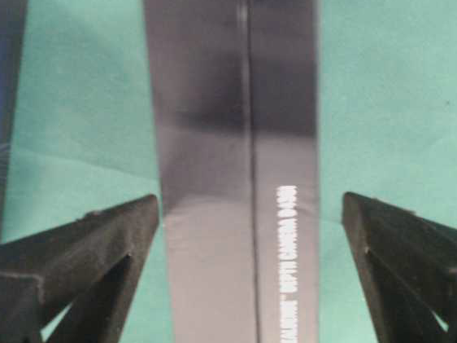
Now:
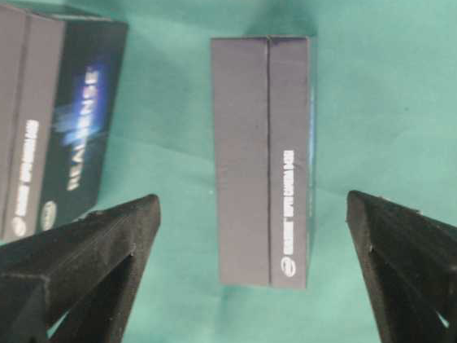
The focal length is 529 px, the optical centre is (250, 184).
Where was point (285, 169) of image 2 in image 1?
[281, 216]
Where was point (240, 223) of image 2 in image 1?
[207, 303]
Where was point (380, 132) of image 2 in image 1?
[409, 137]
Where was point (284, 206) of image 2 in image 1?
[280, 276]
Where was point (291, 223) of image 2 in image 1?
[293, 303]
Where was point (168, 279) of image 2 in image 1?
out of view
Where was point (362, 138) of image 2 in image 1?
[382, 145]
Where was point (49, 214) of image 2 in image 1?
out of view
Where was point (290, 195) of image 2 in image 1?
[291, 259]
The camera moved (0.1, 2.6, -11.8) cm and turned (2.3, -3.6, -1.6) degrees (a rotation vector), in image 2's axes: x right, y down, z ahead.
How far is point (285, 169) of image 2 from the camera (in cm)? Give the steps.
Same point in image 1: (281, 216)
Lens distortion: small
Without the rotation = (281, 216) rotated by (-2.3, 3.6, 1.6) degrees = (313, 239)
Disparity in y = 239 - 169 = 70 px
Pixels from centre = 239 - 184 = 55 px
Depth = (focal length · move down - pixels from centre · move ahead) / disparity = (529 · 2.6 - 55 · (-11.8)) / 70 = (1375.4 - (-649)) / 70 = 2024.4 / 70 = 28.9 cm
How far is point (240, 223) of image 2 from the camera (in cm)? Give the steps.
Same point in image 1: (207, 303)
Lens distortion: small
Without the rotation = (207, 303) rotated by (-2.3, 3.6, 1.6) degrees = (236, 324)
Disparity in y = 324 - 223 = 101 px
Pixels from centre = 324 - 184 = 140 px
Depth = (focal length · move down - pixels from centre · move ahead) / disparity = (529 · 2.6 - 140 · (-11.8)) / 101 = (1375.4 - (-1652)) / 101 = 3027.4 / 101 = 30.0 cm
